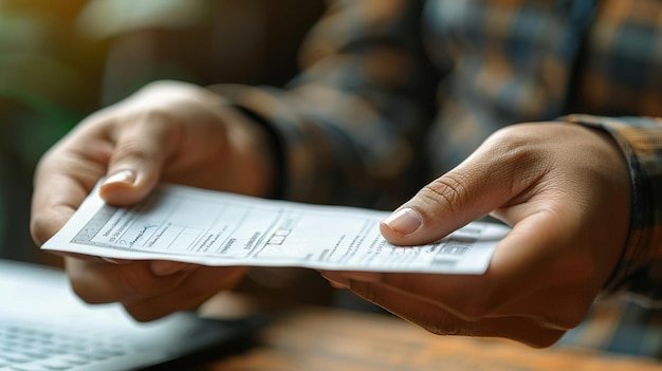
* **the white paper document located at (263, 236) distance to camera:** 523 millimetres
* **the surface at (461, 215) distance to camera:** 496 millimetres
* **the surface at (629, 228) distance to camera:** 529 millimetres
